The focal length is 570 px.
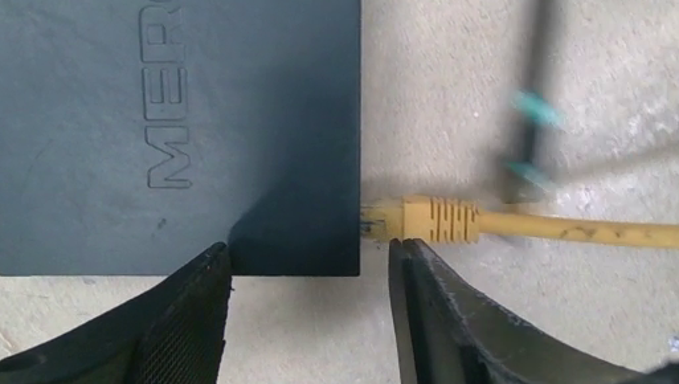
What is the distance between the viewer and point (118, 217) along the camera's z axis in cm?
15.1

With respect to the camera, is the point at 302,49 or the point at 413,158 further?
the point at 413,158

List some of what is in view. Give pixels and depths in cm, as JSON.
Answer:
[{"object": "yellow plug", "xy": [422, 217], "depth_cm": 15.8}, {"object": "switch", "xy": [164, 45], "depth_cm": 14.1}]

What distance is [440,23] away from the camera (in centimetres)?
16.2

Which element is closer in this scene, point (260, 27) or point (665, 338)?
point (260, 27)

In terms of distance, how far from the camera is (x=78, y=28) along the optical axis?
140 millimetres

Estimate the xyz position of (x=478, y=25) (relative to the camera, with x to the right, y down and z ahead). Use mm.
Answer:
(41, -48, 162)

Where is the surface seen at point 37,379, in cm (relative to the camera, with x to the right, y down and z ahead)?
(-3.3, 2.0, 6.4)

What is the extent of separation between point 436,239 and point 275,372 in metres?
0.072

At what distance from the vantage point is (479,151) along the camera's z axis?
17.1cm

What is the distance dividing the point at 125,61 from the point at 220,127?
0.029m

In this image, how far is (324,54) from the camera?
0.140 m

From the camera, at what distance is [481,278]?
0.181 m

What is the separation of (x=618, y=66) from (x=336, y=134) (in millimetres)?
89

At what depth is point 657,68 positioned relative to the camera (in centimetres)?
16.4

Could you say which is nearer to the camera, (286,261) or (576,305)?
(286,261)

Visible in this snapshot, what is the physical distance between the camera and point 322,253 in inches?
6.01

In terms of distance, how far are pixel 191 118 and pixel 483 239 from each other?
0.095 meters
